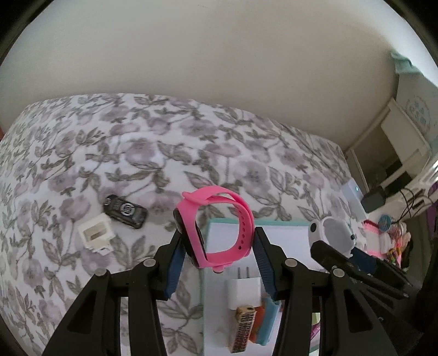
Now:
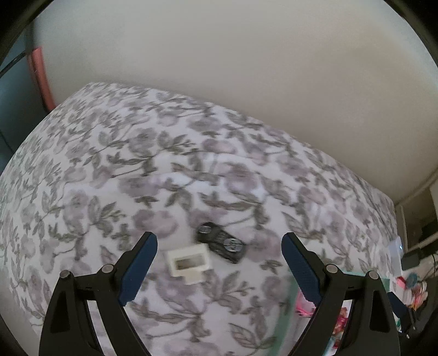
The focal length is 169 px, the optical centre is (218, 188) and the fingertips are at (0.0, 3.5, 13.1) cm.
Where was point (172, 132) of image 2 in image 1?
[86, 129]
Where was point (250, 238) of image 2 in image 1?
[151, 202]
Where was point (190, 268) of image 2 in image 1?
[97, 238]
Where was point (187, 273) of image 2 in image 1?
[96, 243]
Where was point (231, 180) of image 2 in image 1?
[130, 154]
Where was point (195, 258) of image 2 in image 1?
[99, 228]
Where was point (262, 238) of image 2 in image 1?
[163, 200]
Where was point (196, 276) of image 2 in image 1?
[105, 245]
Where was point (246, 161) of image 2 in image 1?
[147, 134]
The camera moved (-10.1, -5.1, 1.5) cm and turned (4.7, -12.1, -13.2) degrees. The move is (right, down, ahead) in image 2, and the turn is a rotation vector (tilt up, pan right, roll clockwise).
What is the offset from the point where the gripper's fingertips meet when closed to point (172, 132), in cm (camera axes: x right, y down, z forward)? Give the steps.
Match in image 1: (86, 129)
Lens distortion: too large to triangulate
Depth by eye ~ 32.9 cm
Right of the camera ~ -9.6 cm
Down from the camera ~ -11.5 cm
Offset = (right, down, depth) - fingertips = (-9.6, -11.5, 32.9) - (0.0, 3.5, 13.1) = (-9.6, -15.0, 19.8) cm
Between the fingers? no
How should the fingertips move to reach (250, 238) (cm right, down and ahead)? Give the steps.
Match in image 1: (151, 202)
Lens distortion: too large to triangulate
Depth by eye ~ 24.1 cm
Right of the camera ~ 4.9 cm
Down from the camera ~ 7.5 cm
Offset = (right, down, depth) - fingertips = (4.9, 7.5, 24.1) - (0.0, 3.5, 13.1) = (4.9, 4.0, 11.0) cm
Between the fingers? no
